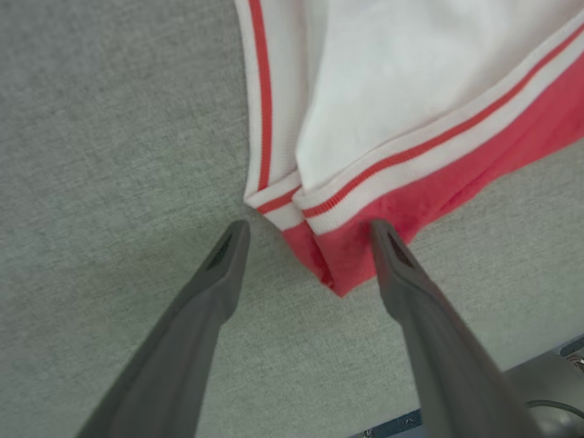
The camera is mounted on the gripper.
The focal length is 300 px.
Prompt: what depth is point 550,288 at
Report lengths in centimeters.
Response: 15.3

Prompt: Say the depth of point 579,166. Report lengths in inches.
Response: 5.0

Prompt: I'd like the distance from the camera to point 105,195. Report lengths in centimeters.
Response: 10.6

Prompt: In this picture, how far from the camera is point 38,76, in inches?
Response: 3.6

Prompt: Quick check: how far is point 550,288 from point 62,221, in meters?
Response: 0.227

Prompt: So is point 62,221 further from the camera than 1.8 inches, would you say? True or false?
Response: True

